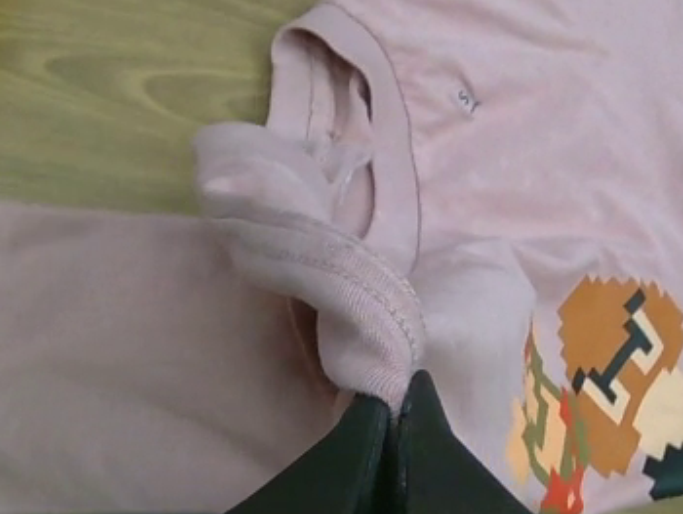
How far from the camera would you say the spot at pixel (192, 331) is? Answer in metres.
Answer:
In this image, the depth of the spot at pixel (192, 331) is roughly 0.273m.
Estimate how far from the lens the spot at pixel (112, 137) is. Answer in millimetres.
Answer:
The distance between the lens and the spot at pixel (112, 137) is 312mm.
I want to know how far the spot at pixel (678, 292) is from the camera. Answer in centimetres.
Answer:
Along the camera's viewing axis, the spot at pixel (678, 292) is 39.0cm out.
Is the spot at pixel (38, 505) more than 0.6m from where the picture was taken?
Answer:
No
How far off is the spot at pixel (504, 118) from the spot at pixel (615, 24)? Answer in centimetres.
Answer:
distance from the spot at pixel (615, 24) to the spot at pixel (504, 118) is roughly 11.0cm
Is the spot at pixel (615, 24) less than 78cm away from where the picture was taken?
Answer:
Yes
